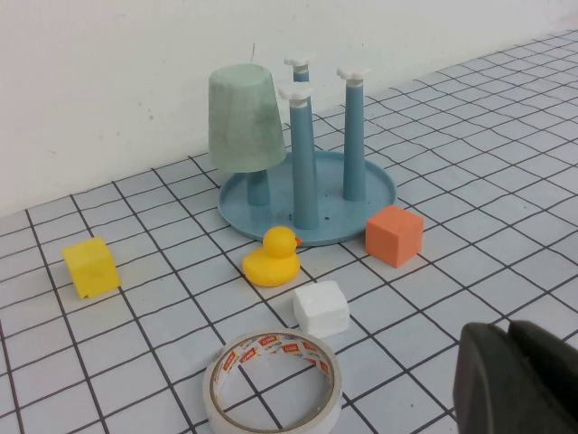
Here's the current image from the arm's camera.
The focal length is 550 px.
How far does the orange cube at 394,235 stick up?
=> Its top is 1.7 inches up.
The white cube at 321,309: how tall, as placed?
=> It stands 1.2 inches high.
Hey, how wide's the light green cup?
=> It's about 2.7 inches across.
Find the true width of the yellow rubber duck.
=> I'd say 2.1 inches.
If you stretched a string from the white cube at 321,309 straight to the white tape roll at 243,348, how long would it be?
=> approx 2.5 inches
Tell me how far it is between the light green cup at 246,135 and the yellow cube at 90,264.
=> It's about 7.3 inches.
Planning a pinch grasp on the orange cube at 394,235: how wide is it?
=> Maybe 2.1 inches.
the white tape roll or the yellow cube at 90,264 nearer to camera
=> the white tape roll
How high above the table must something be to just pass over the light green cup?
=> Its top is 5.8 inches up.
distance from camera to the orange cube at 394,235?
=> About 18.5 inches.
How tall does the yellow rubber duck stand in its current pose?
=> It stands 1.7 inches high.
